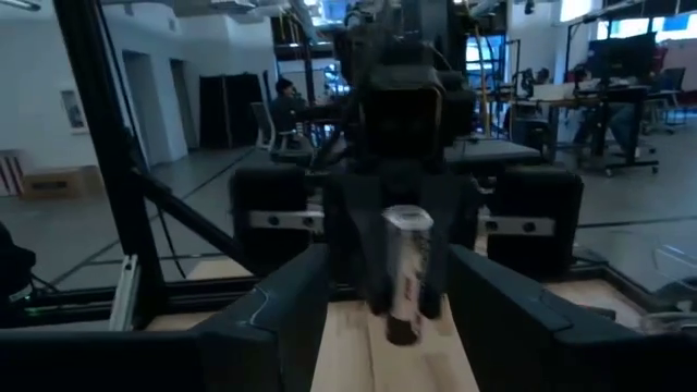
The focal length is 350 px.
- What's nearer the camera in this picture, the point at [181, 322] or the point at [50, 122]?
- the point at [181, 322]
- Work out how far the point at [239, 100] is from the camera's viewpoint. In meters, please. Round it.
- about 5.4 m
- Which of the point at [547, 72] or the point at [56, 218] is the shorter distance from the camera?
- the point at [56, 218]
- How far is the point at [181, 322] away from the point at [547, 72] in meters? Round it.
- about 5.7 m
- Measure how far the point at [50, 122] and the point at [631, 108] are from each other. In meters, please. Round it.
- about 6.8 m
